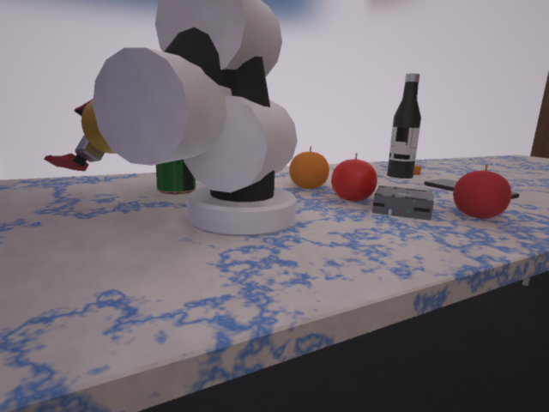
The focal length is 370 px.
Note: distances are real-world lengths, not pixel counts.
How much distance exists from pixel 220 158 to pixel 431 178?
24.63 inches

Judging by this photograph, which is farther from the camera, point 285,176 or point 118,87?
point 285,176

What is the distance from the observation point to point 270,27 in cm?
44.0

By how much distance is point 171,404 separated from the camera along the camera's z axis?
1.157 metres

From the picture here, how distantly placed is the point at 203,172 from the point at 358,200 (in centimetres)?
28.2

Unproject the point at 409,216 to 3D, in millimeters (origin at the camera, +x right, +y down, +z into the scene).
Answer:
(196, 16, 530)

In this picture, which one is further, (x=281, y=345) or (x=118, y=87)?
(x=118, y=87)

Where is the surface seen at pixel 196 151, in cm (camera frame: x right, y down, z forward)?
(-8.3, -5.8, 39.0)

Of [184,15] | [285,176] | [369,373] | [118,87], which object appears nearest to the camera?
[118,87]

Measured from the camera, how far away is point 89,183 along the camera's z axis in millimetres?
674

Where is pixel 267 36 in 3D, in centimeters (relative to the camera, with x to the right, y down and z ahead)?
(-0.9, -19.9, 42.9)

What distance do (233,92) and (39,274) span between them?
26.4 cm

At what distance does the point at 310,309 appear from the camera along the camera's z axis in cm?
27.7

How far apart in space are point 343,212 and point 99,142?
13.59 inches

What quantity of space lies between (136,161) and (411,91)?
2.177 ft

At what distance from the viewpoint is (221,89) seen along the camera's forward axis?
0.393 meters

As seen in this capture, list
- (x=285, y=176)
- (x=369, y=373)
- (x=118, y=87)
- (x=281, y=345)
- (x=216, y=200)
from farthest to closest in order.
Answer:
(x=369, y=373) → (x=285, y=176) → (x=216, y=200) → (x=118, y=87) → (x=281, y=345)

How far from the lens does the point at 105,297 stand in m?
0.283

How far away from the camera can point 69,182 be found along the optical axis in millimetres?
675

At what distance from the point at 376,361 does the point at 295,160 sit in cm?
104.8

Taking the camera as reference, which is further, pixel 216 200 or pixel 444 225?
pixel 444 225

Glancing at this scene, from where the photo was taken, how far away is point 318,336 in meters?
0.272

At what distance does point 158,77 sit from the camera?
331mm
